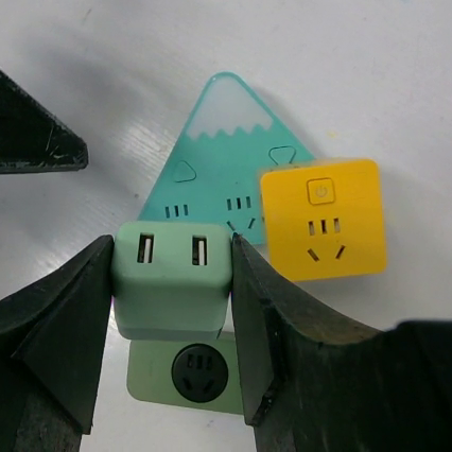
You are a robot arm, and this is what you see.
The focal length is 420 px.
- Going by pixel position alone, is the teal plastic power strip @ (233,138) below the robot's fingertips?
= no
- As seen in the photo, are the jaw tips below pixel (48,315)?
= no
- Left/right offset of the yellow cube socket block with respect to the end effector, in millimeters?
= right: 74
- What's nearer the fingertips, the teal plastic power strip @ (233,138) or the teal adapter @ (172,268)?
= teal adapter
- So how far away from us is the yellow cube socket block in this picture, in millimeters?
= 211
